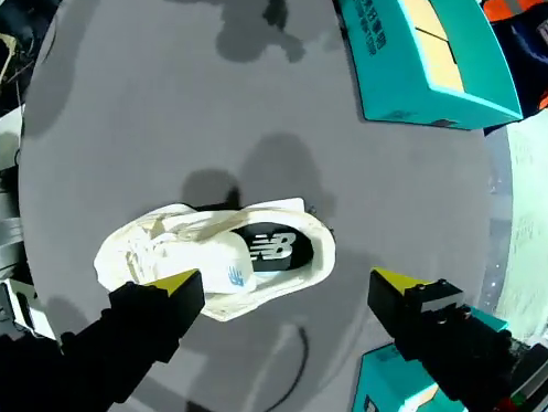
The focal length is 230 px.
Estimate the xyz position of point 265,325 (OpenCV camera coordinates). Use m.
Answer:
(-0.015, 0.174, 0.309)

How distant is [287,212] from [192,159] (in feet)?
0.475

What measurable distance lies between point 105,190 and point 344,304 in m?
0.385

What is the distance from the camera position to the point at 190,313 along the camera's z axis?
0.309ft

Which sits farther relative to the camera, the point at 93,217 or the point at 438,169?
the point at 438,169

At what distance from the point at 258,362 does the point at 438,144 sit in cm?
48.1

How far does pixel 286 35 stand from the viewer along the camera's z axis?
0.285 meters

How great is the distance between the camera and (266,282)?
24.3cm

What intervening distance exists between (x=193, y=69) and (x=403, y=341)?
35.2 centimetres

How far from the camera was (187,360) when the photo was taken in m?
0.296

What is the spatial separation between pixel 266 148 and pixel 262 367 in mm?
337

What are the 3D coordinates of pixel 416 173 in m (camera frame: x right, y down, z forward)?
(0.231, -0.049, 0.328)

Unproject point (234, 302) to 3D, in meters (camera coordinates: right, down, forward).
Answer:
(-0.038, 0.091, 0.208)

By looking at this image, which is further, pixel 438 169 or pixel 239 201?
pixel 438 169

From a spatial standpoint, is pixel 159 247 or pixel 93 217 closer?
pixel 159 247

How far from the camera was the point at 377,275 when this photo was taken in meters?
0.095

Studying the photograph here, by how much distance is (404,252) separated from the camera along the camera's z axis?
0.334 meters

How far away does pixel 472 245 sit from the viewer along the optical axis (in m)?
0.365

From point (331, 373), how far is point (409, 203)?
0.329 metres

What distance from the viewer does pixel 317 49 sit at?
293mm

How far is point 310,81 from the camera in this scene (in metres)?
0.295
